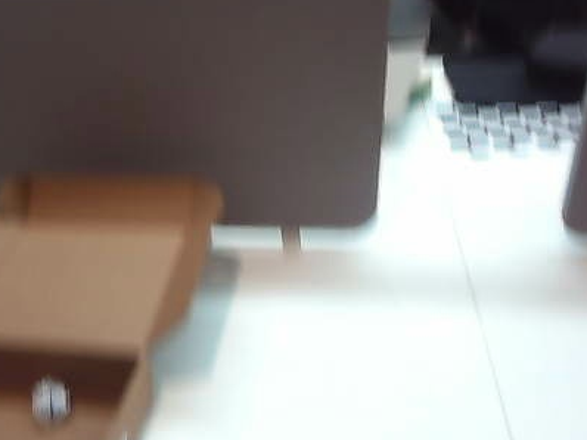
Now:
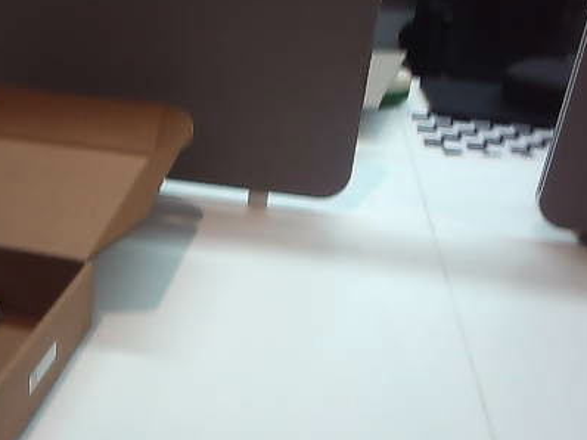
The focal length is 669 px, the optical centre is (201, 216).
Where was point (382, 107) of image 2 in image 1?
[406, 108]
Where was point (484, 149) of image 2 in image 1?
[511, 148]
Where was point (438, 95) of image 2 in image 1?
[461, 83]
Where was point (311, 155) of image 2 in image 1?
[336, 197]
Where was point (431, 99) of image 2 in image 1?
[455, 85]
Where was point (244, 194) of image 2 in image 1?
[277, 235]
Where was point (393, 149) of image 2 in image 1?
[419, 155]
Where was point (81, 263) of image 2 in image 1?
[138, 353]
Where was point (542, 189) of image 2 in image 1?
[565, 204]
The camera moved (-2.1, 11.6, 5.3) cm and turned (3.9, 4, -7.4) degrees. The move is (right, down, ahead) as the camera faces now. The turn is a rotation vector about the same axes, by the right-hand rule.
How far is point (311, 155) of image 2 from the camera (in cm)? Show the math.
Match in image 1: (336, 197)
Lens distortion: small
Without the rotation = (336, 197) rotated by (-3.9, -4, 7.4) degrees = (287, 257)
Disparity in y = 257 − 155 = 102 px
Pixels from centre = 257 − 216 = 41 px
Depth = (focal length × move down − pixels from centre × move ahead) ÷ disparity = (669 × 11.6 − 41 × 5.3) ÷ 102 = (7760.4 − 217.3) ÷ 102 = 7543.1 ÷ 102 = 74.0 cm
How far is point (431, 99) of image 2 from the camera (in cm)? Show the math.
Match in image 1: (455, 85)
Lens distortion: small
Without the rotation = (455, 85) rotated by (-3.9, -4, 7.4) degrees = (412, 164)
Disparity in y = 164 − 99 = 65 px
Pixels from centre = 164 − 216 = -52 px
Depth = (focal length × move down − pixels from centre × move ahead) ÷ disparity = (669 × 11.6 − (-52) × 5.3) ÷ 65 = (7760.4 − (-275.6)) ÷ 65 = 8036 ÷ 65 = 123.6 cm
